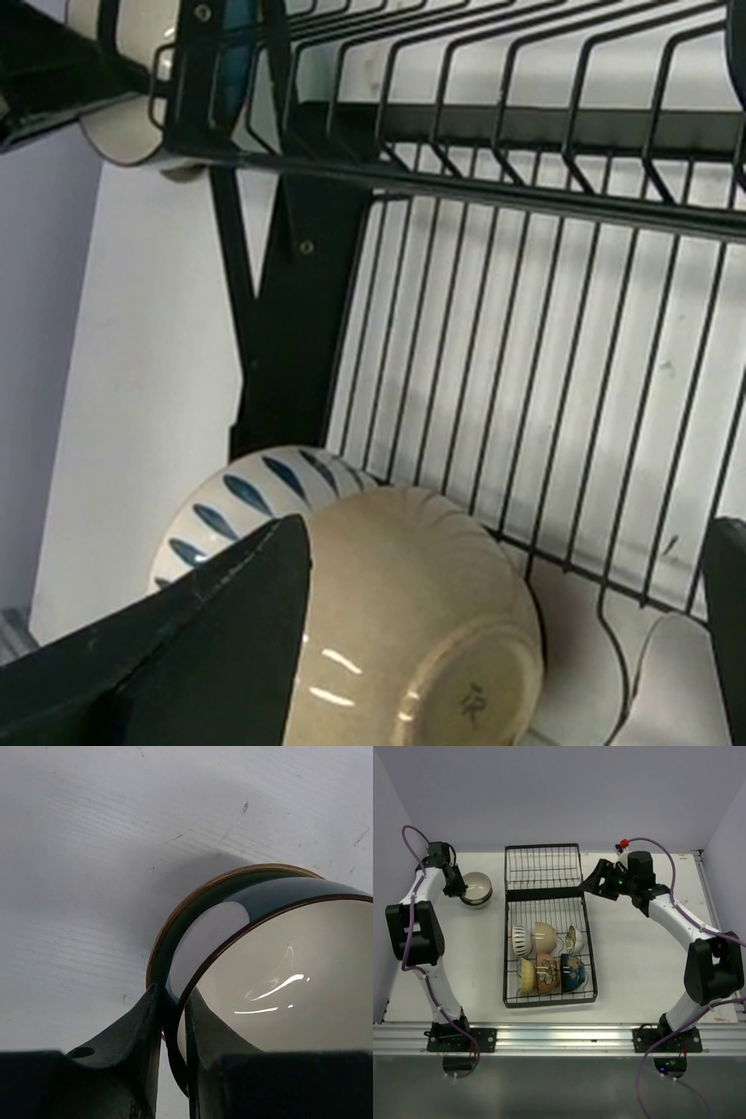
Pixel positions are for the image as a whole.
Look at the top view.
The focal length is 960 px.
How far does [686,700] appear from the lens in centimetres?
24.9

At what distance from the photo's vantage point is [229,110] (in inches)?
15.04

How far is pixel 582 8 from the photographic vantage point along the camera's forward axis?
0.374 m

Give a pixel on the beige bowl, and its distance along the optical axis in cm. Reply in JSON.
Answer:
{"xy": [410, 655], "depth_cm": 29.2}

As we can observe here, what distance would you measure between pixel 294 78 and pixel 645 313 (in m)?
0.171

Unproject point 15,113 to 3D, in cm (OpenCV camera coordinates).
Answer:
(-15.7, -11.5, 45.6)

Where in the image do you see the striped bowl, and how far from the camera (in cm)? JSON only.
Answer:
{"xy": [241, 507], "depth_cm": 36.8}

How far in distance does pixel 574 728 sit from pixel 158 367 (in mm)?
403

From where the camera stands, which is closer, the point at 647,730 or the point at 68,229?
the point at 647,730

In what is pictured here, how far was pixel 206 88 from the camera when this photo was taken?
14.60 inches

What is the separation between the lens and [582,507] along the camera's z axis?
356 mm

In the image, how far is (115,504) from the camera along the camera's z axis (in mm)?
700

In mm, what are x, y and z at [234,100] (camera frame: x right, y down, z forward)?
(-52, -105, 384)

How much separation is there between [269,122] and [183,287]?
0.252m

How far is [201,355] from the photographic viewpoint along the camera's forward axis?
2.003 feet

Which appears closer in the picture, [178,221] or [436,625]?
[436,625]

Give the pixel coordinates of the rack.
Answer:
(688, 192)

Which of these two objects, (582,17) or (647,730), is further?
(582,17)

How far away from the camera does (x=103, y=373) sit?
0.725m

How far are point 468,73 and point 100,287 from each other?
39.4 centimetres
